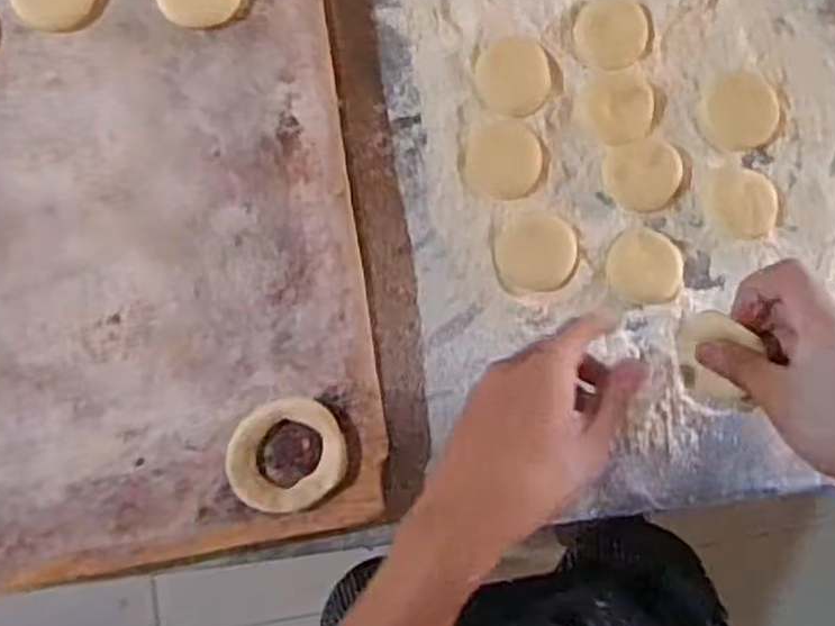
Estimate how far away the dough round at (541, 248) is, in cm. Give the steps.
Edge pixels: (492, 251), (579, 251)
Real size ≈ 5.7 cm
Apparent size = 579 - 492 = 87 px
Focal length ≈ 860 px
Depth = focal length · real size / apparent size = 860 · 5.7 / 87 = 56.3 cm
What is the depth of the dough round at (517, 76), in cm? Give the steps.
Edge pixels: (472, 76), (552, 76)
Real size ≈ 5.3 cm
Apparent size = 552 - 472 = 80 px
Depth = focal length · real size / apparent size = 860 · 5.3 / 80 = 57.0 cm
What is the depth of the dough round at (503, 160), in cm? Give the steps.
Edge pixels: (462, 159), (545, 159)
Real size ≈ 5.4 cm
Apparent size = 545 - 462 = 83 px
Depth = focal length · real size / apparent size = 860 · 5.4 / 83 = 56.0 cm
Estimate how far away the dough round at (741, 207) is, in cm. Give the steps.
Edge pixels: (701, 202), (780, 202)
Real size ≈ 5.2 cm
Apparent size = 780 - 701 = 79 px
Depth = focal length · real size / apparent size = 860 · 5.2 / 79 = 56.6 cm
